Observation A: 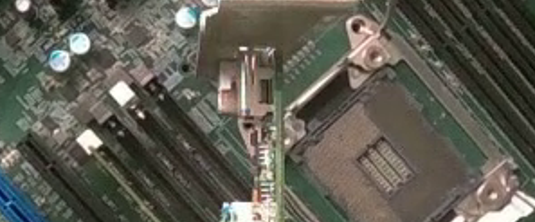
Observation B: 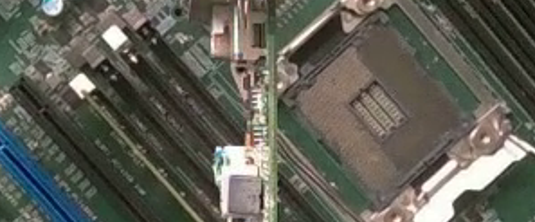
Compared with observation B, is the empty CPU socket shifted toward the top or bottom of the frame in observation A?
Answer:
Bottom.
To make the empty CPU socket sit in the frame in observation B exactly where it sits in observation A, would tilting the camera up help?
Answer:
Yes.
